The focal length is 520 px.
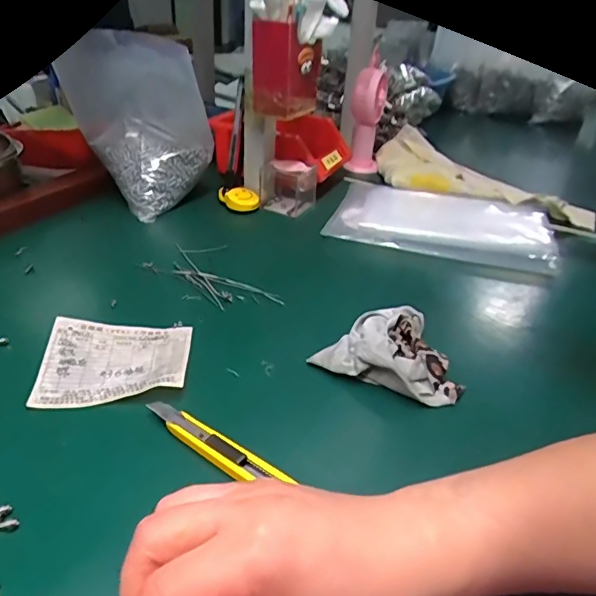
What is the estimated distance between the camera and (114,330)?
1.416ft

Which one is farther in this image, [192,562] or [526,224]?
[526,224]

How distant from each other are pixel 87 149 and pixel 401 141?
0.492 metres

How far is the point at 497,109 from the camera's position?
186.9 cm

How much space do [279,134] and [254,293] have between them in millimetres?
299

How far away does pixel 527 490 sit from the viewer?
0.258m

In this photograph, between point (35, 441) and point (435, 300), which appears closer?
point (35, 441)

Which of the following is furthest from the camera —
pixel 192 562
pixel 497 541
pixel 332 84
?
pixel 332 84

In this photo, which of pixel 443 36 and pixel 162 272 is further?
pixel 443 36

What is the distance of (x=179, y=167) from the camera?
64.2 centimetres

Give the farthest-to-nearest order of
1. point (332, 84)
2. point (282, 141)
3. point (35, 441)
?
point (332, 84) > point (282, 141) > point (35, 441)

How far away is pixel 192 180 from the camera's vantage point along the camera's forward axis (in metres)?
0.664

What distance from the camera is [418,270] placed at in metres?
0.561

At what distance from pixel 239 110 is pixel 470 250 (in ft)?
1.091

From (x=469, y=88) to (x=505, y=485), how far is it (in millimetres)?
1421

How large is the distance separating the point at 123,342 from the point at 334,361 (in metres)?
0.174

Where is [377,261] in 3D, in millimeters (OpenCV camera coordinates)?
(90, -41, 583)

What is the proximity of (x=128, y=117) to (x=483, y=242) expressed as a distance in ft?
1.499

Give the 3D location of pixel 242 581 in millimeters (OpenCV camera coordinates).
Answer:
(-20, 101, 184)

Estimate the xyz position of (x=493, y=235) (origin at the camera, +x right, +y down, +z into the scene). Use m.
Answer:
(0.226, -0.072, 0.594)

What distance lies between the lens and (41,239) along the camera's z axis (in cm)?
58.0

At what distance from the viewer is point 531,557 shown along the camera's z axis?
0.229 meters

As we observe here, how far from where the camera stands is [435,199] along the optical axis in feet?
2.227
